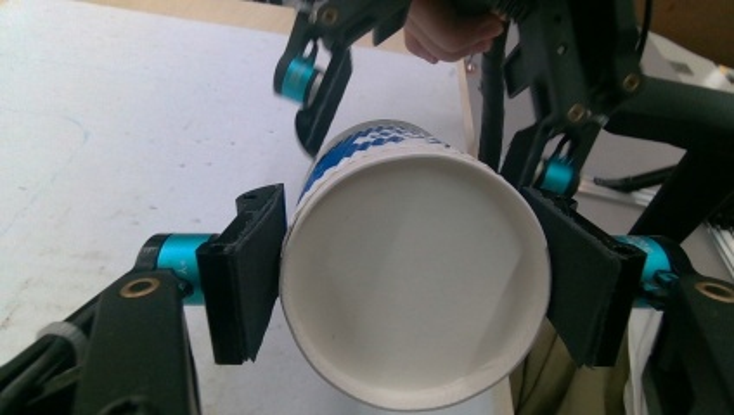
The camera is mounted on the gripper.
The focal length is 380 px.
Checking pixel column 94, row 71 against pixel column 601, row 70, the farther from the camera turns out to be pixel column 94, row 71.
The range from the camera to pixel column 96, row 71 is 13.6in.
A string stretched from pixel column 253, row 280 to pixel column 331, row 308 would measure 0.7in.
